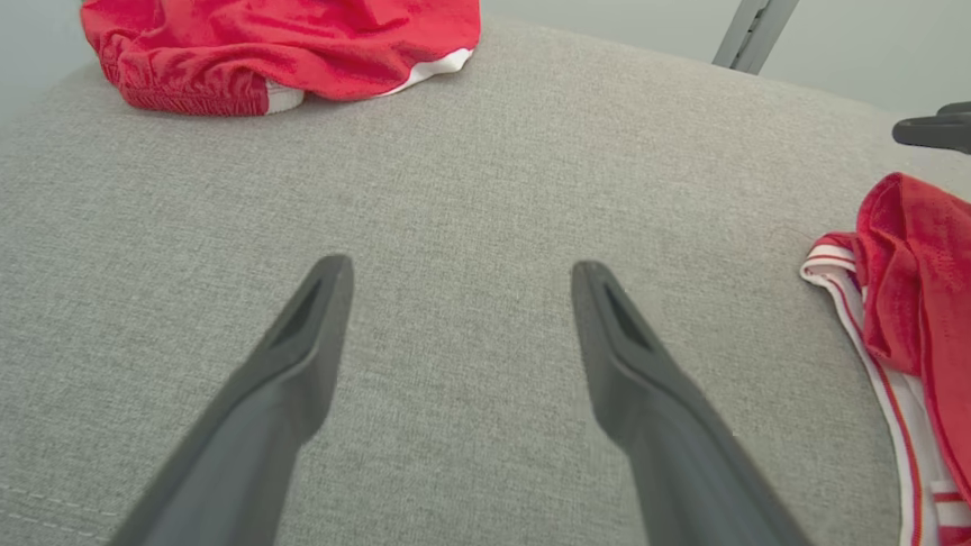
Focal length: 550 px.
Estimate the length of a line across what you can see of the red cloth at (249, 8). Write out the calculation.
Real span ≈ 27.2 cm
Edges: (81, 8), (478, 8)
Span in the image = 478 - 81 = 397 px
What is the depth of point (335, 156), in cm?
29.0
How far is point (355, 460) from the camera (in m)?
0.194
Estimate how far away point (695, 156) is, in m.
0.341
